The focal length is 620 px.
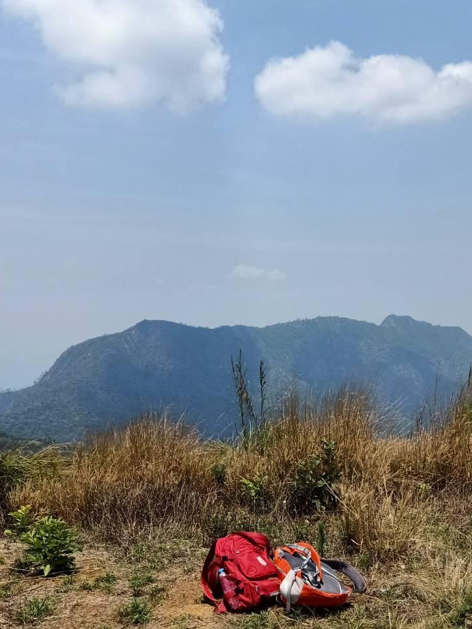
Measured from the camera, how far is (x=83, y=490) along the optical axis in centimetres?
616

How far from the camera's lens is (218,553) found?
434cm

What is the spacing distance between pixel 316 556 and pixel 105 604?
4.81ft

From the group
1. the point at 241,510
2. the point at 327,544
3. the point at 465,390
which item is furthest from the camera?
the point at 465,390

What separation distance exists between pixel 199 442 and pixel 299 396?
1.31 metres

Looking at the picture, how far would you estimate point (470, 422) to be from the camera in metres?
6.83

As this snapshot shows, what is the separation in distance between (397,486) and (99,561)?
10.2 ft

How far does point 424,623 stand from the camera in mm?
3471

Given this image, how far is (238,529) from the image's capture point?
5.63 meters

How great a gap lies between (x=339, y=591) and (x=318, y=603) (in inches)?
7.5

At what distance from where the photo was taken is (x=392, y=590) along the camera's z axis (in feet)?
13.4

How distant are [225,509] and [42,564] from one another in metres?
2.01

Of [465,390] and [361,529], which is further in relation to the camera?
[465,390]

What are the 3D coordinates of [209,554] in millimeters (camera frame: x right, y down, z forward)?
(-190, 1737, 4335)

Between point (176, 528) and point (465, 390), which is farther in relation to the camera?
point (465, 390)

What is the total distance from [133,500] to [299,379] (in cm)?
303

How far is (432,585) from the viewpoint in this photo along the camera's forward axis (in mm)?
3940

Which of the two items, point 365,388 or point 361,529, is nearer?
point 361,529

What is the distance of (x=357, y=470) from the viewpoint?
632 cm

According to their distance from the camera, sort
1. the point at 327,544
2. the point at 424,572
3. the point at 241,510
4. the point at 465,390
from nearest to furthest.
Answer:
the point at 424,572, the point at 327,544, the point at 241,510, the point at 465,390

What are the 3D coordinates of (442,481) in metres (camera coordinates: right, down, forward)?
(2.26, 1.85, 6.49)

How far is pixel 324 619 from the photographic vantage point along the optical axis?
3.77 meters

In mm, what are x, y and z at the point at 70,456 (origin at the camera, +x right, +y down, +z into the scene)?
(-2027, 1775, 7627)
